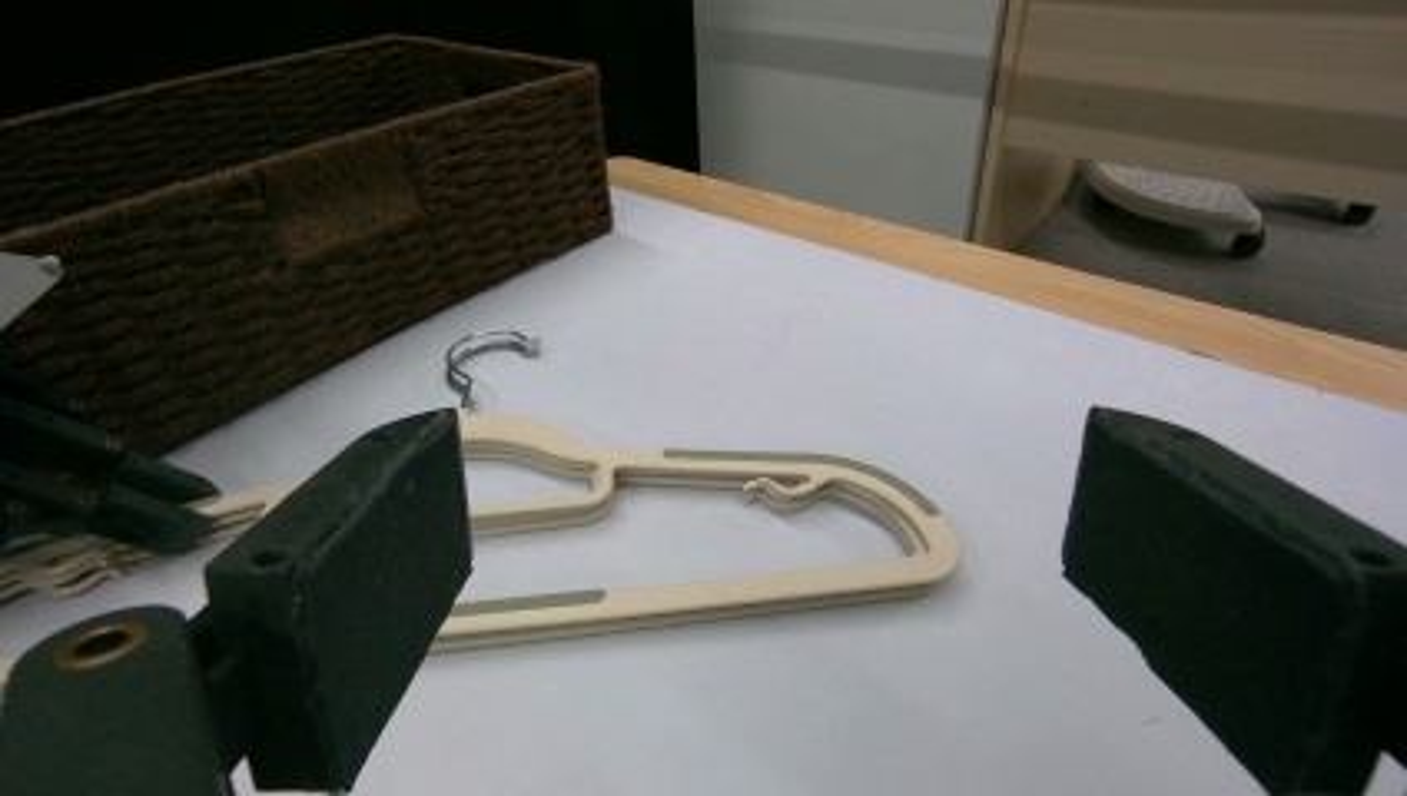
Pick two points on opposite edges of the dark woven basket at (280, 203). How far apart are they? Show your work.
Real size ≈ 31.2 cm
Edge pixels: (56, 289), (605, 175)
Size in pixels = sqrt((605 - 56)^2 + (289 - 175)^2) = 561 px
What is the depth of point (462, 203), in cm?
44.1
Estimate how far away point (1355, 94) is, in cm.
103.4
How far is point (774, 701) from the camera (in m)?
0.242
